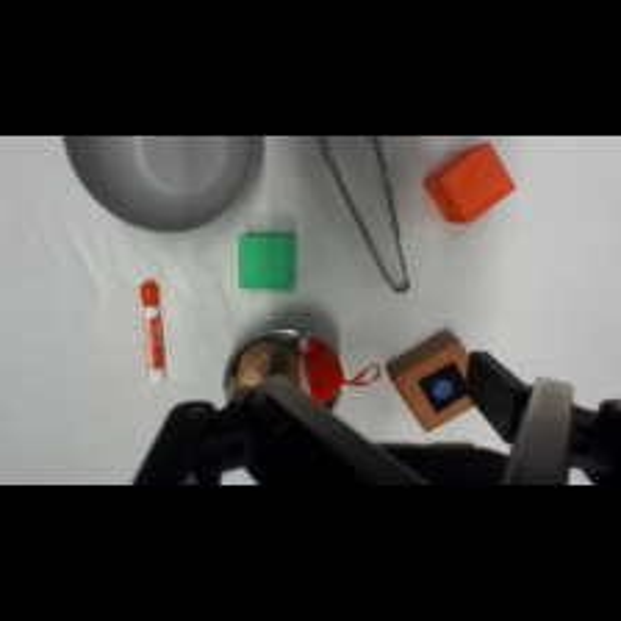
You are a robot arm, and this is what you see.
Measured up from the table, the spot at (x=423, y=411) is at 4.1 cm.
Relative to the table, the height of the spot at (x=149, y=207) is 2.4 cm.
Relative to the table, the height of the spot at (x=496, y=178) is 5.0 cm.
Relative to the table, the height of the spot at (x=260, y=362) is 6.3 cm.
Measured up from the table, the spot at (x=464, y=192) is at 5.1 cm.
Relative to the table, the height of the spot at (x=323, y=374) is 8.0 cm.
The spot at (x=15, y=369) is 0.0 cm above the table.
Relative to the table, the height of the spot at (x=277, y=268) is 4.9 cm.
